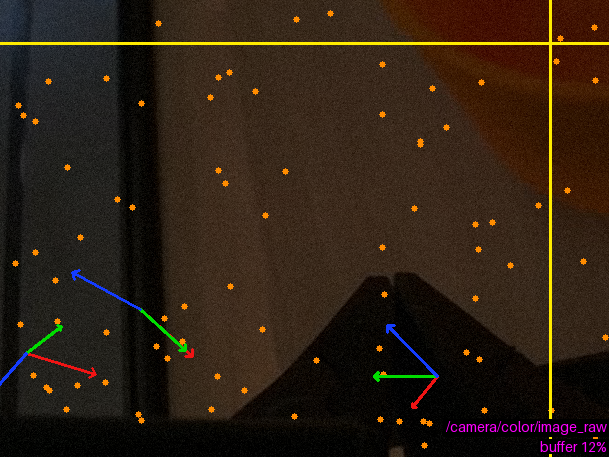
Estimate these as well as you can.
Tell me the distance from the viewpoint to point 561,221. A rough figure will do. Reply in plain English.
That's 160 mm.
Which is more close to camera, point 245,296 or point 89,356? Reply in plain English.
Point 245,296 is nearer.
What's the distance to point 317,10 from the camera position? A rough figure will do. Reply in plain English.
216 mm.
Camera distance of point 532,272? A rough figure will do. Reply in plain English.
Approximately 162 mm.
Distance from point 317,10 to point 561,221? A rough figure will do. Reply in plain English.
Around 116 mm, point to point.
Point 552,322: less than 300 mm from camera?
yep
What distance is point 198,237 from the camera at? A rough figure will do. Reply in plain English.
The camera is 405 mm from point 198,237.
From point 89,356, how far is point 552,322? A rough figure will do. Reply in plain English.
Looks like 1607 mm.
